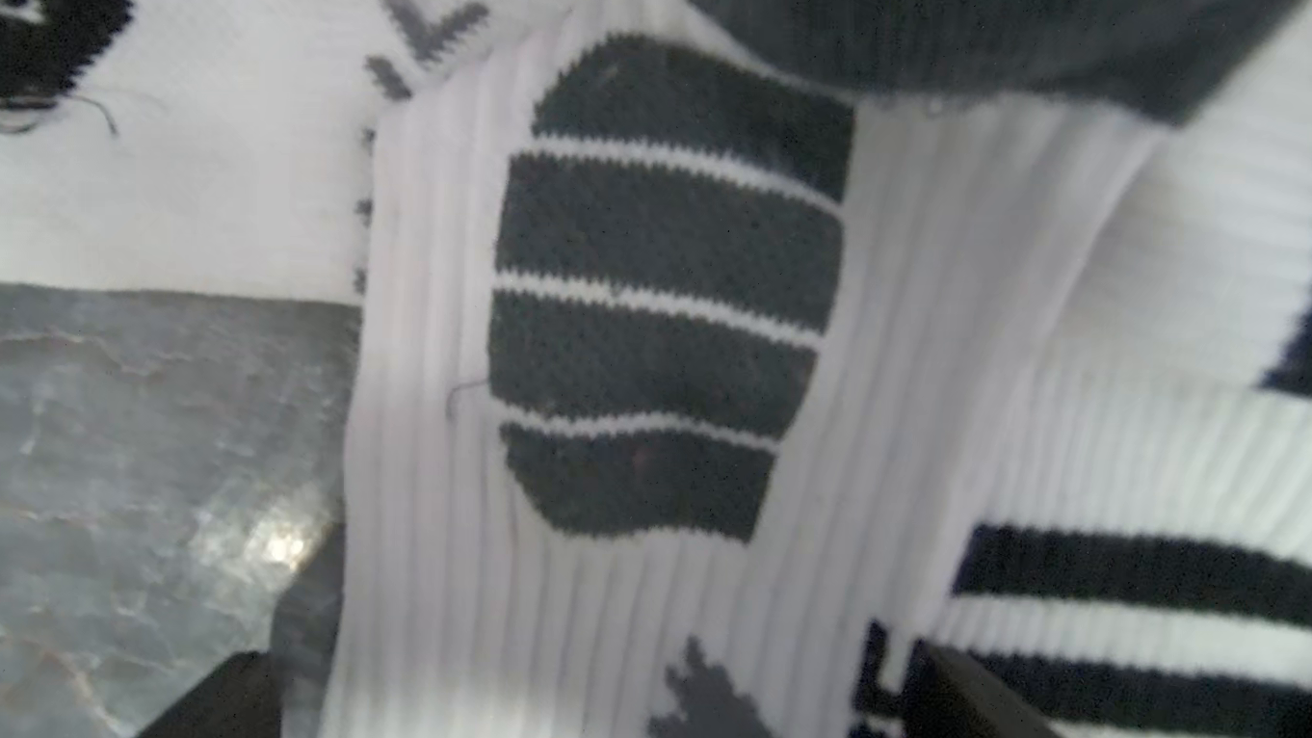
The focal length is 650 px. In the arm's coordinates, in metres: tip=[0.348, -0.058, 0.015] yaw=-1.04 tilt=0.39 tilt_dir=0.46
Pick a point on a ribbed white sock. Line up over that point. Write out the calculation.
Ribbed white sock: at (422, 403)
Going straight down, the gripper lands at: (575, 690)
Gap right in the picture ≈ -0.020 m
Gap up in the picture ≈ 0.042 m
Picture right, in the arm's axes = (cos(yaw), sin(yaw)) = (cos(-1.04), sin(-1.04)) = (0.506, -0.862)
Picture up, in the arm's axes = (-sin(yaw), cos(yaw)) = (0.862, 0.506)
Move = gap right × picture right + gap up × picture up = -0.020 × (0.506, -0.862) + 0.042 × (0.862, 0.506) = (0.026, 0.038) m
Goal = tip + move = (0.348, -0.058) + (0.026, 0.038) = (0.374, -0.020) m
Distance to move = √(0.026² + 0.038²) = 0.046 m
Lined up before the move (within 0.02 m)? 0.046 ≥ 0.02, so no
